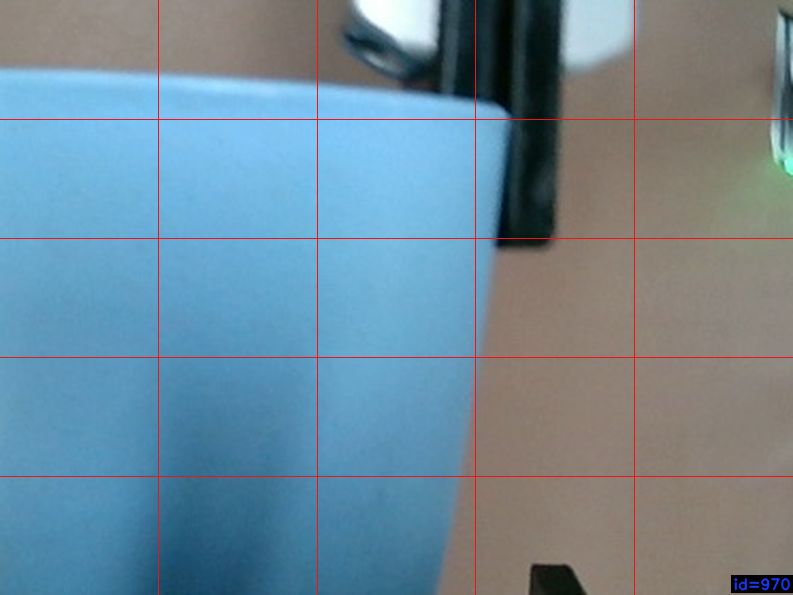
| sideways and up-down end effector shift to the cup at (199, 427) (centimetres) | left: 0.5, up: 5.0 |
